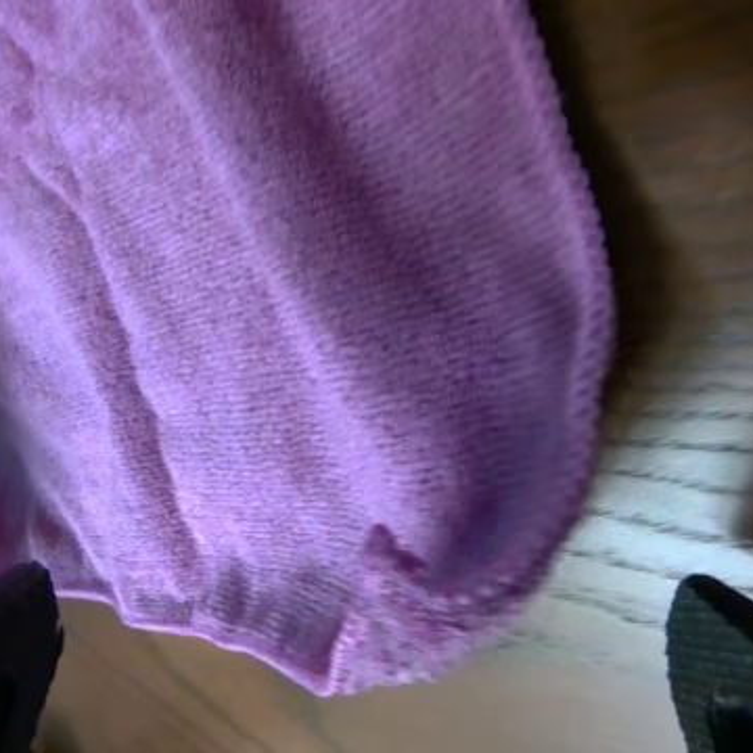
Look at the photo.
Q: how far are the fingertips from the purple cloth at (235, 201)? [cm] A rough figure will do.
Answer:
8cm
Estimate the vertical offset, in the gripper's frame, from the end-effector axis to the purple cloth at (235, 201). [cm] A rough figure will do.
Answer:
up by 5cm
